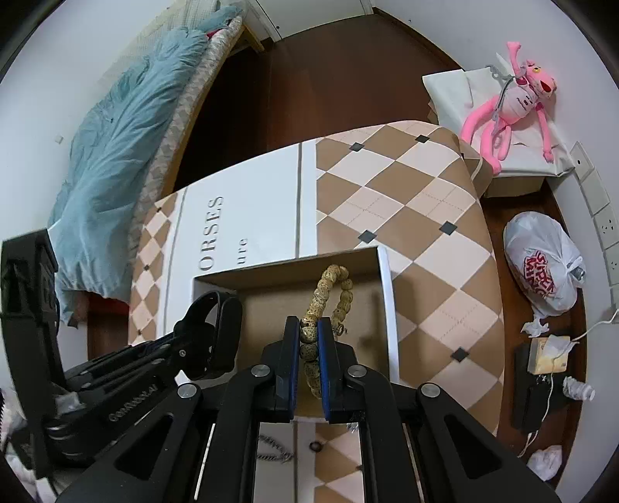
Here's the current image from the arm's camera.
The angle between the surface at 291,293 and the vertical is 86 deg.
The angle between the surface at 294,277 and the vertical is 4 deg.
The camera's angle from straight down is 28 deg.
